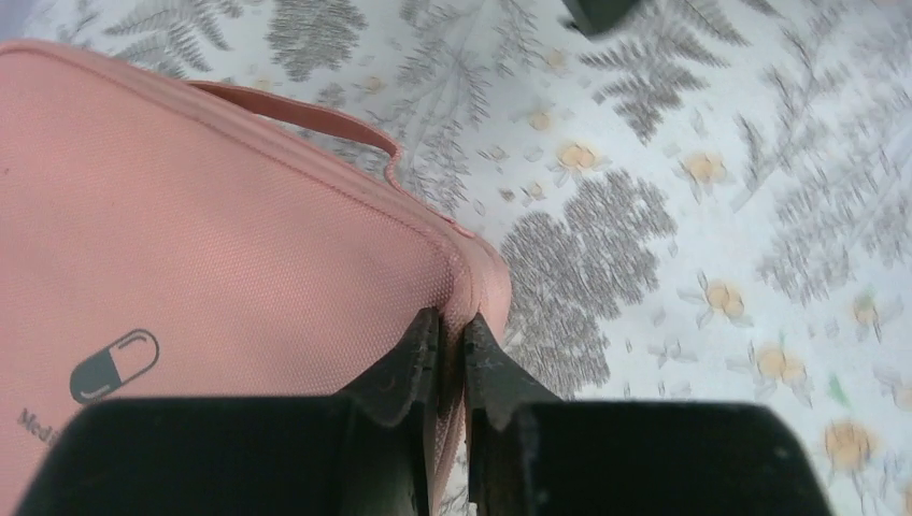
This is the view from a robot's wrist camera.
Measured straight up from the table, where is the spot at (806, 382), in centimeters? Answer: 0
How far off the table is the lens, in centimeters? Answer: 23
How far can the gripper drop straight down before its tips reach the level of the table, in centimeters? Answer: 9
